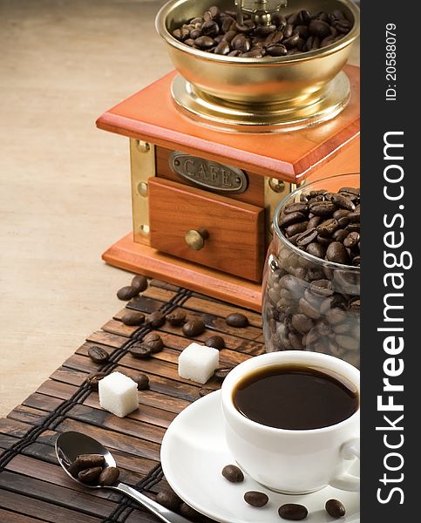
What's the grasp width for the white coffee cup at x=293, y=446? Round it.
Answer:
Approx. 8 centimeters
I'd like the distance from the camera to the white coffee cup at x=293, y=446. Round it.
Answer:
Approx. 73 centimeters
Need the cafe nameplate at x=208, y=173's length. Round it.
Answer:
Approx. 5 centimeters
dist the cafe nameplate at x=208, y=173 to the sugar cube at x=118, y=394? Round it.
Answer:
Approx. 17 centimeters
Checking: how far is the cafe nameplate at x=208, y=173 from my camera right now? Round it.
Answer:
Approx. 94 centimeters
